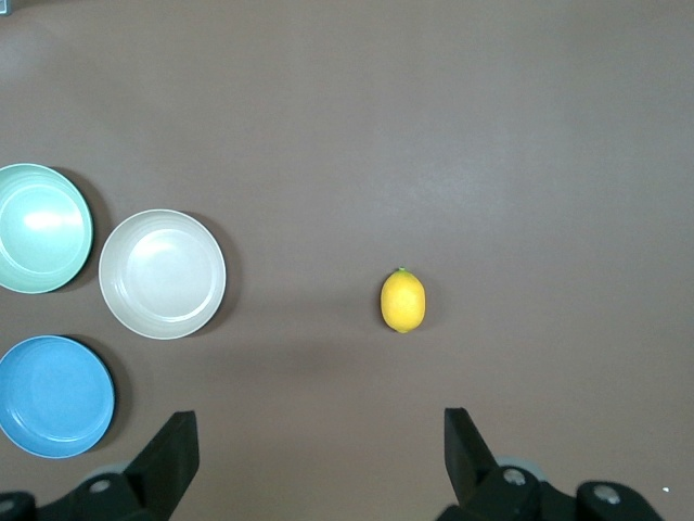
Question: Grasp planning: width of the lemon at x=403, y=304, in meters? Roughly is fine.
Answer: roughly 0.06 meters

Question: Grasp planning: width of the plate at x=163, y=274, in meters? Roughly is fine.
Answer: roughly 0.19 meters

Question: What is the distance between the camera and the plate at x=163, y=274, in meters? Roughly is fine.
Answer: roughly 0.64 meters

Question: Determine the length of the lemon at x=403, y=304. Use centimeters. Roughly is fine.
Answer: roughly 9 centimeters

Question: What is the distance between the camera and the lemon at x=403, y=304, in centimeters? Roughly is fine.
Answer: roughly 58 centimeters

